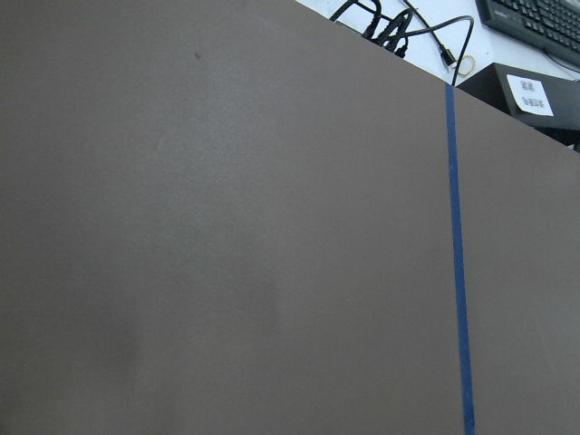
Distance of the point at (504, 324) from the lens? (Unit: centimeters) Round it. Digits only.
32
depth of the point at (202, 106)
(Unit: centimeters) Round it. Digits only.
24
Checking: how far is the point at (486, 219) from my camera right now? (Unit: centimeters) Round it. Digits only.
34
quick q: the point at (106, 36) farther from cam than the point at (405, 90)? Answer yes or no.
No
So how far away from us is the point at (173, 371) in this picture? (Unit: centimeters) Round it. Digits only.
19
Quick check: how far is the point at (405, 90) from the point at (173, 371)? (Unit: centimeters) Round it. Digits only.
26
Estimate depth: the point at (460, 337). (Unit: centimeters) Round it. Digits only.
29
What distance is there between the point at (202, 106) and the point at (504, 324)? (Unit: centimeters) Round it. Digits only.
27
